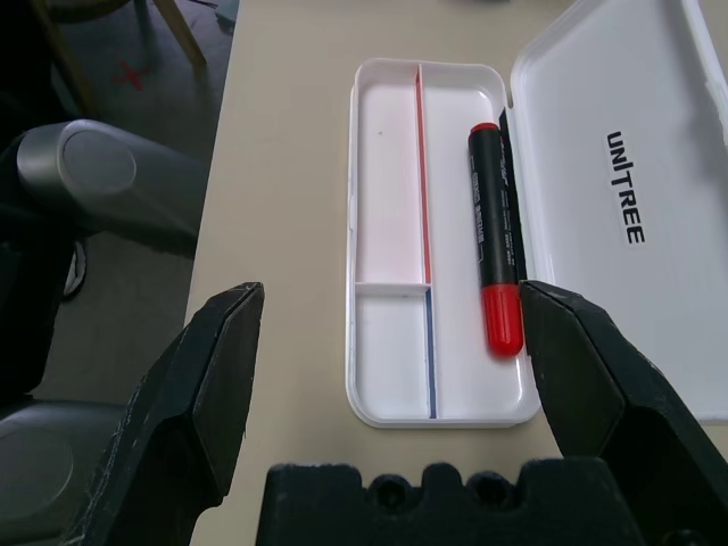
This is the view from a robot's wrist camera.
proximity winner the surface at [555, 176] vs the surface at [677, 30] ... the surface at [677, 30]
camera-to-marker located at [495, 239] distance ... 21.9 centimeters
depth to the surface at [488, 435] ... 20.1 centimeters
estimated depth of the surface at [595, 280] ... 19.4 centimeters
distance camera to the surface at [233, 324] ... 9.7 centimeters
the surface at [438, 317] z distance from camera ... 21.6 centimeters
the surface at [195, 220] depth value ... 44.2 centimeters
